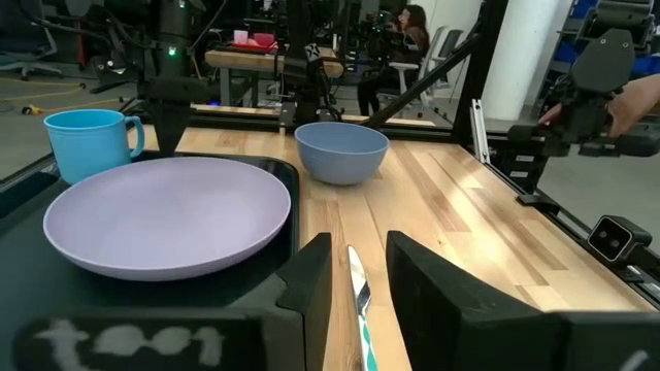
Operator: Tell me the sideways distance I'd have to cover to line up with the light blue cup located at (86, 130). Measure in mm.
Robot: Something like 309 mm to the left.
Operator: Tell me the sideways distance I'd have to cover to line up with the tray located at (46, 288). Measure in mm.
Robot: Something like 261 mm to the left.
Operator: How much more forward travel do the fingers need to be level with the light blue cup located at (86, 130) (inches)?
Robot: Around 11.9 in to go.
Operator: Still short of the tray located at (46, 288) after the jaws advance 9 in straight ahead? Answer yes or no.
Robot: No
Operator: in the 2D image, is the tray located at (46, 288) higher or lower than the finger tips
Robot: In the 2D image, the tray located at (46, 288) appears lower than the finger tips.
